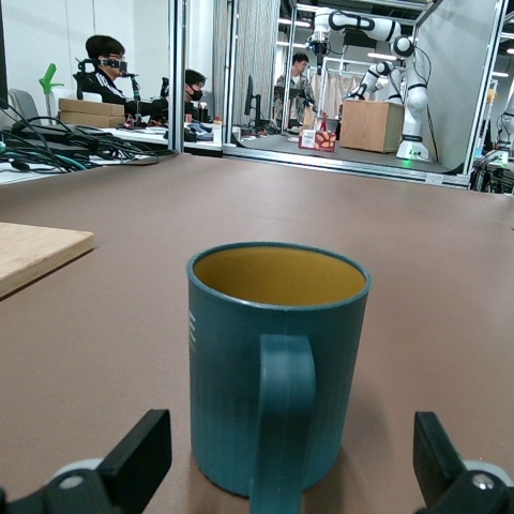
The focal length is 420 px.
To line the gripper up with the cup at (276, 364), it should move 0.4 cm left and 3.1 cm up.
